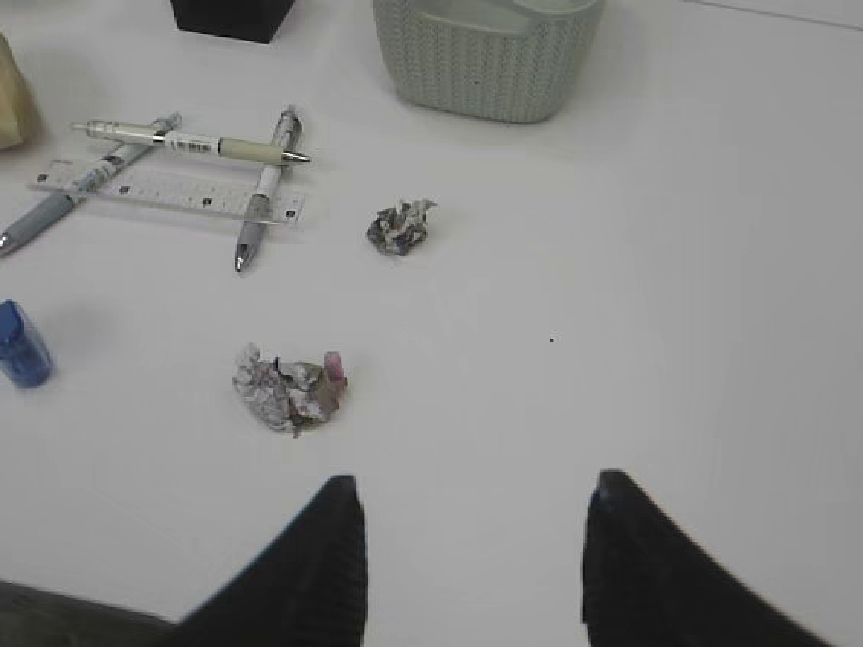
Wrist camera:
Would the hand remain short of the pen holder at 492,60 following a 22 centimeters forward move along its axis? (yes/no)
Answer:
yes
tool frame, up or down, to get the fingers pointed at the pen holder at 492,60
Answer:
up
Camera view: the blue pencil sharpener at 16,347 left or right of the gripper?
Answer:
left
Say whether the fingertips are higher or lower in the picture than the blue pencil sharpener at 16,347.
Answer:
lower
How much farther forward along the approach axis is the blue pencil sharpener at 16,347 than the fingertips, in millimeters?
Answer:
228 millimeters
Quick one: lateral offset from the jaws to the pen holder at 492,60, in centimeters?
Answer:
right: 2.1 centimeters
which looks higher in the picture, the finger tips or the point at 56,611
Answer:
the finger tips
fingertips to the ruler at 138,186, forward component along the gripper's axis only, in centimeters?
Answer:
34.9 centimeters
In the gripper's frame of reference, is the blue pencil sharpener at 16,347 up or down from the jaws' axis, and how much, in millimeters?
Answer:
down: 78 millimeters
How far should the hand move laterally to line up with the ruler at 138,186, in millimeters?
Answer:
left: 191 millimeters
